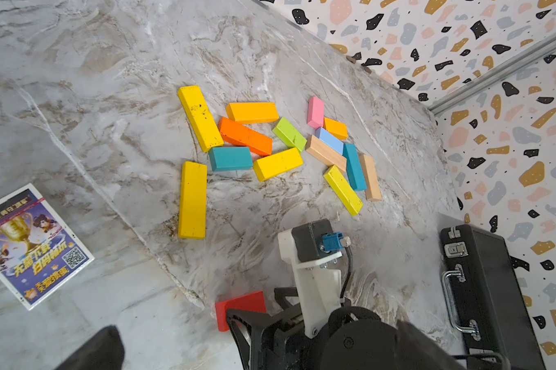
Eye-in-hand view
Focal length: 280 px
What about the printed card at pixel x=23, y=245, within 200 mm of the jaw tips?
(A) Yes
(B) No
B
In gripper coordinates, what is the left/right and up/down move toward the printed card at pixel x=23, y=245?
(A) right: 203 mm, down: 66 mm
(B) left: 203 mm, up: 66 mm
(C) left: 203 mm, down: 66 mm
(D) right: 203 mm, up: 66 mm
C
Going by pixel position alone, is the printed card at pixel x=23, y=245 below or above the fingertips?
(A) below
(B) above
B
